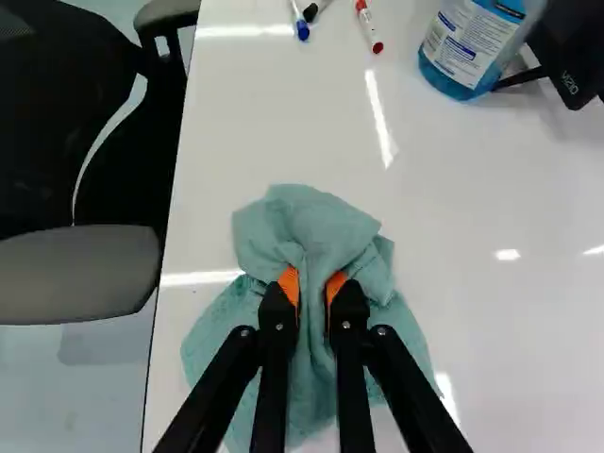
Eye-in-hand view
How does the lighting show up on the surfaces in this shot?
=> Bright overhead lights leave several white streaks and spots of glare on the shiny tabletop.
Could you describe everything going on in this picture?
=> A black gripper with orange inner tips is pinching a teal cloth on a glossy white table. Some markers lie near the top edge, and a bottle of blue liquid with a white label stands at the upper right beside a black object marked VIZIO. A dark chair with a grey armrest is off to the left.
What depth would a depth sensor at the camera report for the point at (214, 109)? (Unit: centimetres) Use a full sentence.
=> The camera is separated from the point at (214, 109) by 29.4 cm.
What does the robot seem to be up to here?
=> It seems to be gripping a cloth on the tabletop, perhaps to wipe the surface or handle the fabric.
